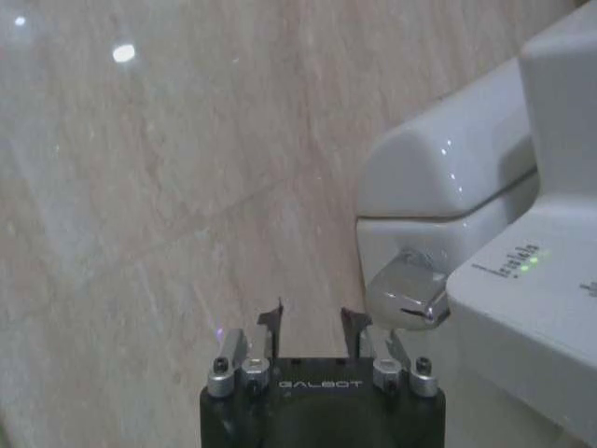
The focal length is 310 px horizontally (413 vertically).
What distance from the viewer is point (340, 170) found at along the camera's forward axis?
36.7cm

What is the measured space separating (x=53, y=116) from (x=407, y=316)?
0.341 metres

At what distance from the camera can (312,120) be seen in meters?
0.358

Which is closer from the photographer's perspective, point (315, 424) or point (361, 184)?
point (315, 424)

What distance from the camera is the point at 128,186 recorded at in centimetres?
29.4

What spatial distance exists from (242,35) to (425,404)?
0.328 metres

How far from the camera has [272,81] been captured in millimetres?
344

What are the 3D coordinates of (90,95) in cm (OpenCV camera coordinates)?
(-20.1, -9.9, 28.7)

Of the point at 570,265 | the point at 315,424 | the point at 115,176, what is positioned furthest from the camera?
the point at 115,176

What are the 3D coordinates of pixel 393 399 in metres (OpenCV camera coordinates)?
(0.036, 0.048, 0.116)

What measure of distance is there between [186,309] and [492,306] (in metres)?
0.266

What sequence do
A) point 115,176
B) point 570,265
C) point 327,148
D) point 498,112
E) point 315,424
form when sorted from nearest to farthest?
point 315,424 < point 570,265 < point 498,112 < point 115,176 < point 327,148

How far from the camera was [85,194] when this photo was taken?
0.929 ft

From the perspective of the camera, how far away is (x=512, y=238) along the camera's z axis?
17.3 cm

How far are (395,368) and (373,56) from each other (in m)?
0.346

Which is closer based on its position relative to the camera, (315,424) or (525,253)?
(315,424)

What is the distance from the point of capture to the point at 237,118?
1.081 feet

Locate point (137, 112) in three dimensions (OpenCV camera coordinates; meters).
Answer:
(-0.163, -0.090, 0.299)

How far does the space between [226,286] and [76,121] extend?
0.605ft

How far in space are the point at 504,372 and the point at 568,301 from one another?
0.115 feet

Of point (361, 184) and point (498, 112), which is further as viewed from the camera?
point (361, 184)

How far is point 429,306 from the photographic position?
0.208 metres

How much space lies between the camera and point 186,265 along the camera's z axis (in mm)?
307
